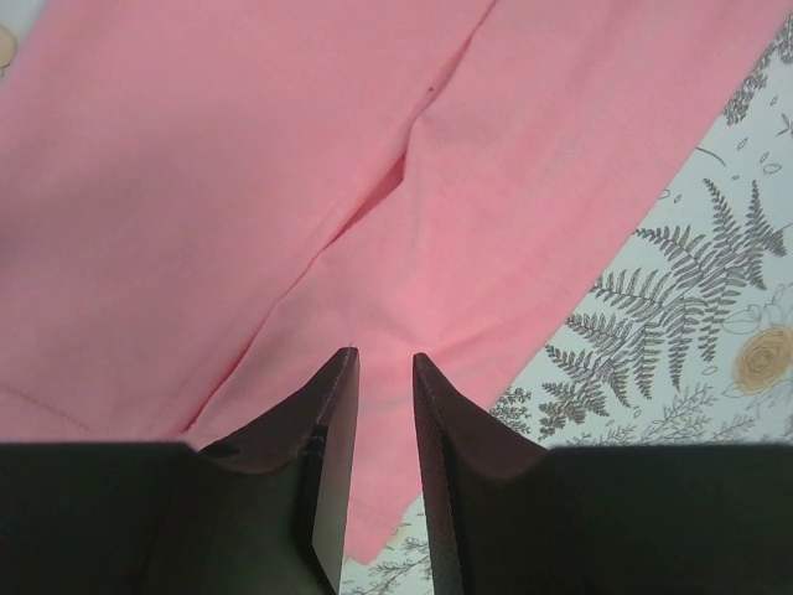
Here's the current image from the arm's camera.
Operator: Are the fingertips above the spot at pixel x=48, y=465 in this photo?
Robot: yes
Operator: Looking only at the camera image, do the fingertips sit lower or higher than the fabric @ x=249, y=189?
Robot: lower
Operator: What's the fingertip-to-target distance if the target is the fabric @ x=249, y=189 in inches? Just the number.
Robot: 3.1
